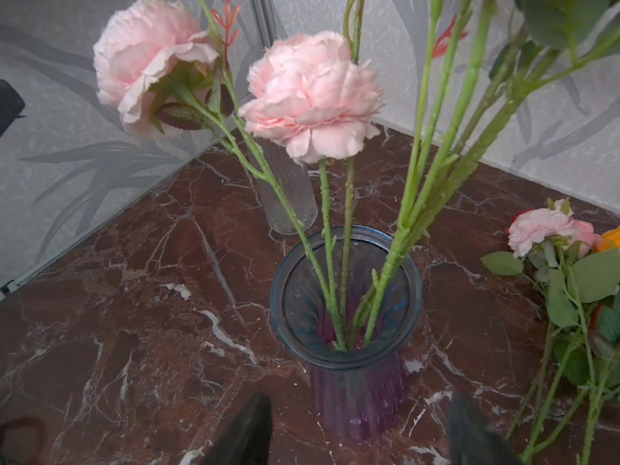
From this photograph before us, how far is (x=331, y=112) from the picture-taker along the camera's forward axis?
165 millimetres

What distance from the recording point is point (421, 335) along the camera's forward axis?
1.361 feet

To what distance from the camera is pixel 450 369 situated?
1.261 ft

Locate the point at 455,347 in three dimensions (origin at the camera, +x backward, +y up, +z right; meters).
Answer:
(-0.398, -0.133, 0.182)

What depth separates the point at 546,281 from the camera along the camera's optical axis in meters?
0.389

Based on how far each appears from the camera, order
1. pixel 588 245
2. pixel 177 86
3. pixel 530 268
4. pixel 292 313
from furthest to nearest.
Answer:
pixel 530 268 > pixel 588 245 > pixel 292 313 > pixel 177 86

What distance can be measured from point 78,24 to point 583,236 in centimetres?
79.1

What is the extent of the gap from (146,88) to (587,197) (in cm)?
64.0

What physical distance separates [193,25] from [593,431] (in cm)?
45.5

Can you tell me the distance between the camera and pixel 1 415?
461mm

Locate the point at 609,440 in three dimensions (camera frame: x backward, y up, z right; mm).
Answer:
(-314, -202, 311)

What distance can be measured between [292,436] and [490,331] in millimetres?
263

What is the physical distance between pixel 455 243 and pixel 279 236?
275 millimetres

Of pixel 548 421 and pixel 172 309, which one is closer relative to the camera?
pixel 548 421

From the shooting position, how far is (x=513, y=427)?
336mm

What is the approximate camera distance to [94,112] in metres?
0.630

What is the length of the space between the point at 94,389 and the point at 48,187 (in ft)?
1.169

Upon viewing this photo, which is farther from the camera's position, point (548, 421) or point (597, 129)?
point (597, 129)

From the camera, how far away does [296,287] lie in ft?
0.818

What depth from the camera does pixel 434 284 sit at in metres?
0.451

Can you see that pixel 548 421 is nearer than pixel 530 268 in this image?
Yes

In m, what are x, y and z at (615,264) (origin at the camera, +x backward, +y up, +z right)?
(-0.330, -0.034, 0.341)

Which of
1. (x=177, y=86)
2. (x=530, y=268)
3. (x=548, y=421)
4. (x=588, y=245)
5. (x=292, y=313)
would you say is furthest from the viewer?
(x=530, y=268)
